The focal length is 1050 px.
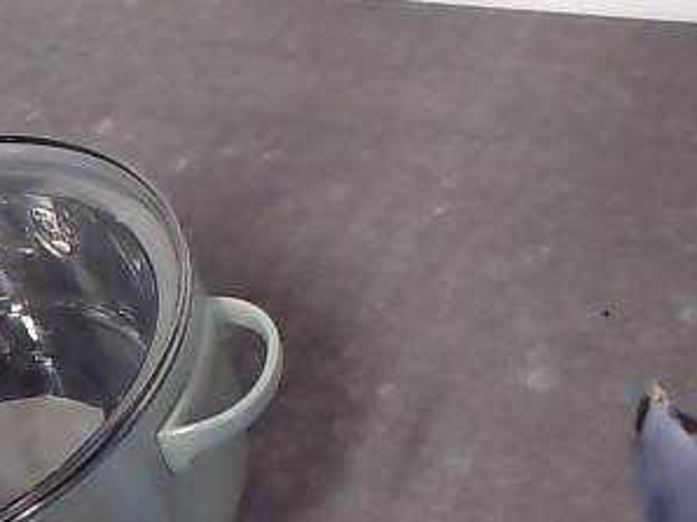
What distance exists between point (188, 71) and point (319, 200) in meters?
0.194

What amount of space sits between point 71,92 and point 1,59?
3.64 inches

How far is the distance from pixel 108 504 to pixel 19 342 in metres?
0.181

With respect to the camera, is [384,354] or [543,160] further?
[543,160]

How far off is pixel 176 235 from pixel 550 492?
0.685 ft

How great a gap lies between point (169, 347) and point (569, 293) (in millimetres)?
265

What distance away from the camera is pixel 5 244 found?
0.493 m

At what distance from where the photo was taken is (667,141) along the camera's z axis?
661 millimetres

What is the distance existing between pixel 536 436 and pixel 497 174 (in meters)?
0.198

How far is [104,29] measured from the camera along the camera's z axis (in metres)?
0.846

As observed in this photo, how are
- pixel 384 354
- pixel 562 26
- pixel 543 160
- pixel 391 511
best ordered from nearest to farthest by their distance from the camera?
pixel 391 511, pixel 384 354, pixel 543 160, pixel 562 26

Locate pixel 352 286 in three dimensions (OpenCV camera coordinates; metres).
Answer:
(0.002, 0.015, 0.601)

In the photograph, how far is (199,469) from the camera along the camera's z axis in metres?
0.410

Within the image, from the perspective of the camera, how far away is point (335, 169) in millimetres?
678

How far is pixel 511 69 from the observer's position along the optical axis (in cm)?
73.6

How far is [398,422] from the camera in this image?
0.528m

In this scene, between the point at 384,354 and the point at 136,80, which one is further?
the point at 136,80

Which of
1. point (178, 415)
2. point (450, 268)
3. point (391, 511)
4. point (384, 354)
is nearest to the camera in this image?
point (178, 415)

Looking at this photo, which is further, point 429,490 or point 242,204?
point 242,204

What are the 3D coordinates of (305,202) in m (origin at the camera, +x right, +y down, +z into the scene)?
(-0.027, -0.037, 0.658)

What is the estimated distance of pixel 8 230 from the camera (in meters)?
0.489

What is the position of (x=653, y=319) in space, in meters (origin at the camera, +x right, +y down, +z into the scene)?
(0.157, 0.030, 0.560)

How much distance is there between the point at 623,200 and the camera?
62.7 centimetres
